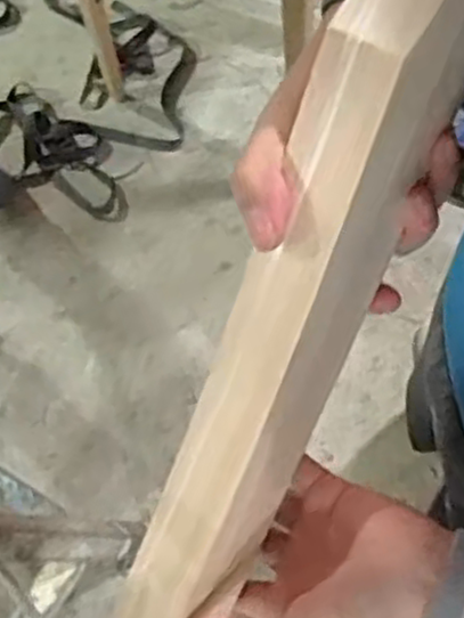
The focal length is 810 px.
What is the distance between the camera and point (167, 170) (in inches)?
59.91

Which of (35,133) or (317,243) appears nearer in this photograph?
(317,243)

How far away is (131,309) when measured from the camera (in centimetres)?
142.7

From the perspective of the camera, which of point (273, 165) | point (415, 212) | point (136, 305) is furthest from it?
point (136, 305)

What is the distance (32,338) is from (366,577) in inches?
45.22

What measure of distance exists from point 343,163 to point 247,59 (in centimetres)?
139.6

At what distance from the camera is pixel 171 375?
1373 millimetres

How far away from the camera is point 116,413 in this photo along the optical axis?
1362mm

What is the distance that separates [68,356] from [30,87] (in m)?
0.582

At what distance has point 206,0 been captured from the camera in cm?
167.3

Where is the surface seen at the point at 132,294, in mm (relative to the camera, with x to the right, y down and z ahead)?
(-169, -26, 1433)

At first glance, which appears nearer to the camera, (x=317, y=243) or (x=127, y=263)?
(x=317, y=243)

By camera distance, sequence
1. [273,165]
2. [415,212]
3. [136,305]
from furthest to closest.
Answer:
[136,305] > [415,212] > [273,165]

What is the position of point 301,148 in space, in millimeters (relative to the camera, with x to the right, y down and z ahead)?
(25, -57, 287)

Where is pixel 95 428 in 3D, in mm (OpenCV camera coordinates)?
(-218, 192, 1354)

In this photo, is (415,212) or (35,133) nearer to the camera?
(415,212)

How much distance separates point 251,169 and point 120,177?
1.264 m

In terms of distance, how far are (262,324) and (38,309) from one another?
117.1 centimetres

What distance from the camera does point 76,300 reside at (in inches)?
56.78

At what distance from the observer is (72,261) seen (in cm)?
146.9

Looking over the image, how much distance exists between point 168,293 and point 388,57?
3.863 ft

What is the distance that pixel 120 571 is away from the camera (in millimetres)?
1233

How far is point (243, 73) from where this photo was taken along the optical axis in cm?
160.0
